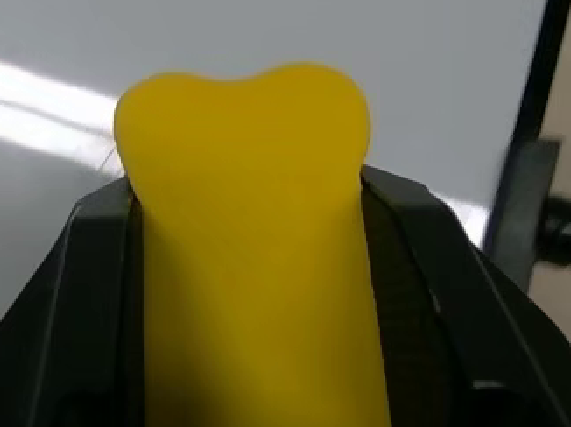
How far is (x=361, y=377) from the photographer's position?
0.09 meters

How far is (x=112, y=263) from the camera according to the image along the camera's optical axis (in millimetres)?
74

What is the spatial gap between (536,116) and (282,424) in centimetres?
8.1

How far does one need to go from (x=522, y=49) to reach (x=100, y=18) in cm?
8.1

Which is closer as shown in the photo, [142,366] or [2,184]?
[142,366]

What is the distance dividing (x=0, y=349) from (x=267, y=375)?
0.109 ft

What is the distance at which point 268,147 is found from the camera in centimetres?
9.3

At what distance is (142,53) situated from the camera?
13.2cm

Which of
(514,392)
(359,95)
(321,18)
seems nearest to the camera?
(514,392)

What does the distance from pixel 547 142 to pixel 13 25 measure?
0.11 metres

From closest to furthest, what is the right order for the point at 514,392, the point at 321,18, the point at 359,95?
the point at 514,392 → the point at 359,95 → the point at 321,18

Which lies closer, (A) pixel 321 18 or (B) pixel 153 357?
(B) pixel 153 357

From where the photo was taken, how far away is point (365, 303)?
0.292ft

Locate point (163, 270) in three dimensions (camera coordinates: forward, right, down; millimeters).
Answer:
(88, -16, 7)

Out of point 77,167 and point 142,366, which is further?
point 77,167

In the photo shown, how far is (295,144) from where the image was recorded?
94mm

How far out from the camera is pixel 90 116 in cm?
13.0

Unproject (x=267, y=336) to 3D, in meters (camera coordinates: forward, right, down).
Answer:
(0.087, -0.003, 0.015)

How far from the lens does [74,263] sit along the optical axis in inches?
2.89

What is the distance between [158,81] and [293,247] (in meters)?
0.03

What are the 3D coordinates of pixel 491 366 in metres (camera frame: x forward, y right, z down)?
(0.068, 0.018, 0.014)

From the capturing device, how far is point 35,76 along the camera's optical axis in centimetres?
12.9
